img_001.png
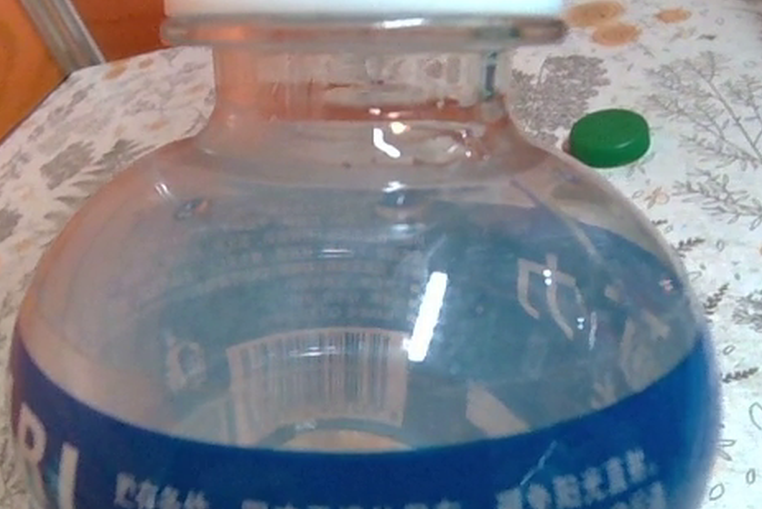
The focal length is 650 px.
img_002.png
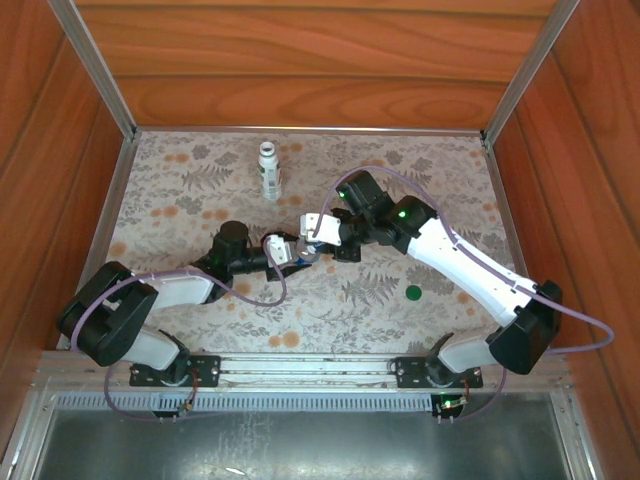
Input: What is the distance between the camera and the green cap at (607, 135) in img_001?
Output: about 0.335 m
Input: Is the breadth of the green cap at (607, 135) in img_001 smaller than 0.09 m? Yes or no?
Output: yes
